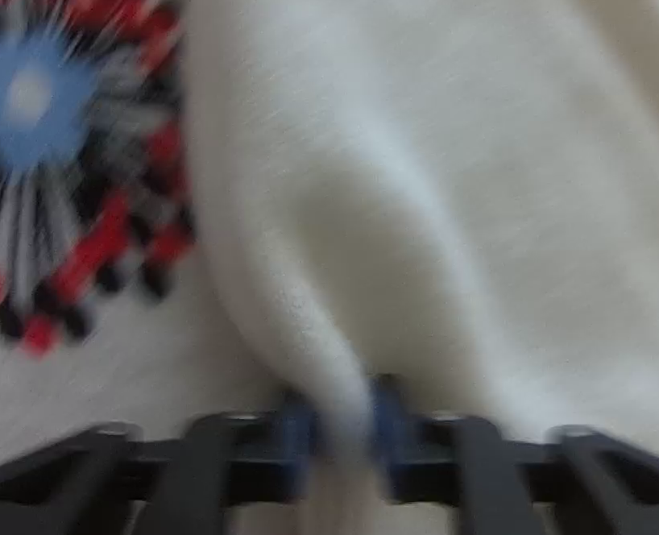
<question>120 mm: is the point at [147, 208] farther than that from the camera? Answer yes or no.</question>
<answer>Yes</answer>
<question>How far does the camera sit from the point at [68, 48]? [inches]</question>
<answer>7.1 in</answer>
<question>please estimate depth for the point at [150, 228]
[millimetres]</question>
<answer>177 mm</answer>
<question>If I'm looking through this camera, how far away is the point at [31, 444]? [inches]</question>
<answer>5.9 in</answer>
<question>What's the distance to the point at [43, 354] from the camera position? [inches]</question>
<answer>6.2 in</answer>
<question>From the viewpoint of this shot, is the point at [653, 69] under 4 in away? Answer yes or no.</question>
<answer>No</answer>
